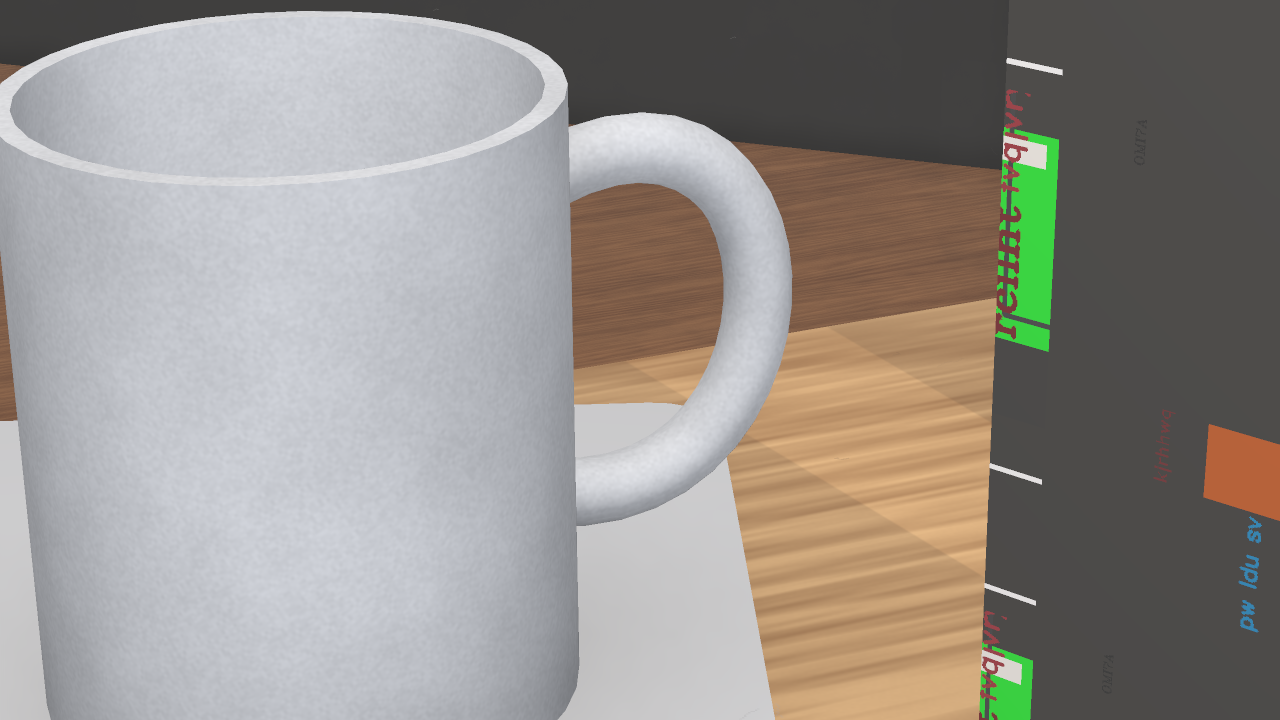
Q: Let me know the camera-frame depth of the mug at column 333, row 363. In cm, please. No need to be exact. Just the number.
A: 35
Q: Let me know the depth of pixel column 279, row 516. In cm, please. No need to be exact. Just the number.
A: 36
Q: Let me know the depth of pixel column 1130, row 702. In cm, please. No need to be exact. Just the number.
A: 28
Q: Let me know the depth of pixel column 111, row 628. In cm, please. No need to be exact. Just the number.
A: 37
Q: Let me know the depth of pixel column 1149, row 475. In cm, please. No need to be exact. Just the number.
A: 27
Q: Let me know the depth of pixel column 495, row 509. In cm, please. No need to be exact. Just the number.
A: 37
